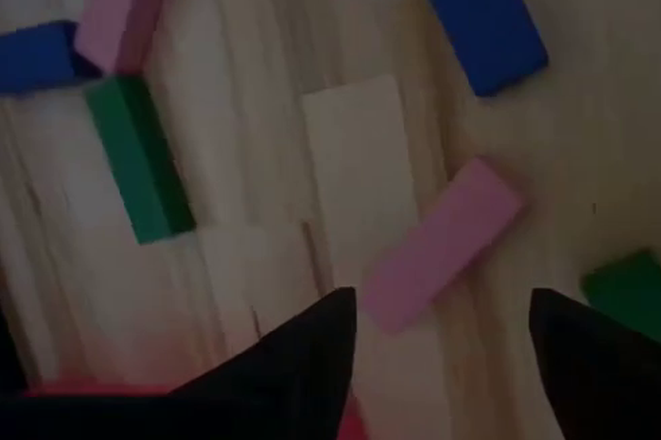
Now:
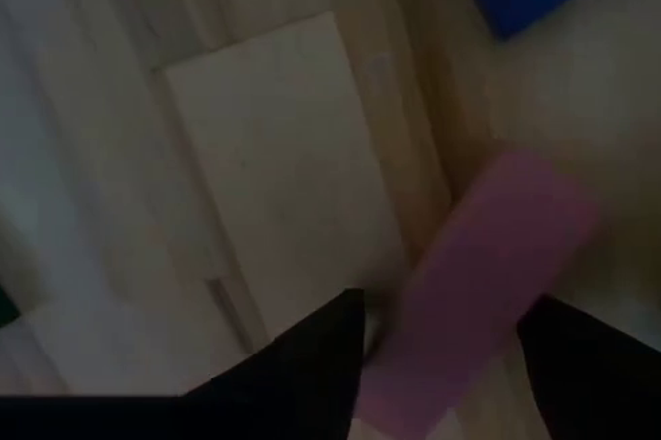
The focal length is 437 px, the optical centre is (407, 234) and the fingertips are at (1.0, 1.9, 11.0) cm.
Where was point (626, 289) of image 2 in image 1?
[556, 264]
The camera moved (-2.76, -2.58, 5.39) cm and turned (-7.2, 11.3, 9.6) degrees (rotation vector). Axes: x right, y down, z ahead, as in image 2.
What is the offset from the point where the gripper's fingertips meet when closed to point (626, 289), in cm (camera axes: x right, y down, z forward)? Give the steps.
Same point in image 1: (556, 264)
Lens distortion: small
Corrected for the turn = (556, 264) rotated by (7.2, -11.3, -9.6) degrees = (464, 192)
Parallax in x = 464 - 626 = -162 px
Pixels from centre = 464 - 407 = 57 px
Depth = (focal length * move right - pixels from centre * move ahead) / parallax = (437 * (-2.76) - 57 * 5.39) / (-162) = (-1206.12 - 307.23) / (-162) = -1513.35 / (-162) = 9.3 cm
Right of the camera = (x - centre x) * depth / focal length = (626 - 407) * 9.3 / 437 = 4.7 cm
Down from the camera = (y - centre y) * depth / focal length = (289 - 234) * 9.3 / 437 = 1.2 cm
Offset = (right, down, depth) - fingertips = (4.7, 1.2, 9.3) - (1.0, 1.9, 11.0) = (3.7, -0.7, -1.7) cm
If I closed now, would that point be between the fingertips? maybe
